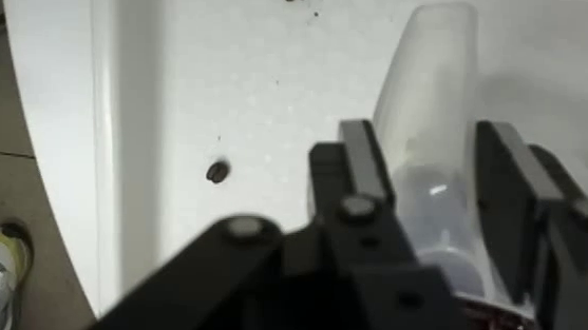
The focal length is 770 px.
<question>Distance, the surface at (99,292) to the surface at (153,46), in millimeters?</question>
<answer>My estimate is 132 mm.</answer>
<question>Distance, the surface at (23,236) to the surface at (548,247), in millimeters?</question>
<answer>My estimate is 1541 mm.</answer>
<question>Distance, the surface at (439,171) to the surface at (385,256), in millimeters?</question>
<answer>My estimate is 60 mm.</answer>
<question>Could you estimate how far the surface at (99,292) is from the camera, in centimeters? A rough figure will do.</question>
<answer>I'd estimate 38 cm.</answer>
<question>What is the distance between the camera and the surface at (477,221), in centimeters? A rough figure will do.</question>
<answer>About 16 cm from the camera.</answer>
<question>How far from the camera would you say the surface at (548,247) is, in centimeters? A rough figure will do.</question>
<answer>Roughly 13 cm.</answer>
